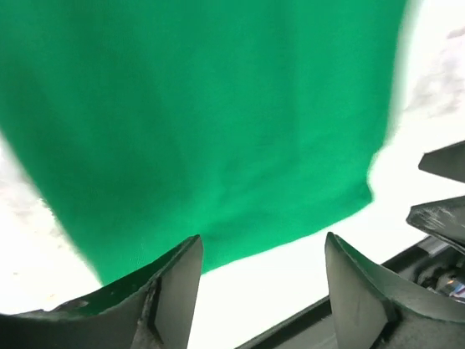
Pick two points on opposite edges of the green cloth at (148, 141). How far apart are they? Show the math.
Actual size ≈ 25.3 cm
Endpoints: (9, 141), (382, 141)
Size in the image = 382 - 9 = 373 px
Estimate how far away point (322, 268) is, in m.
0.325
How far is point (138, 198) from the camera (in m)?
0.190
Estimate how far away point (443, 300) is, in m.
0.075
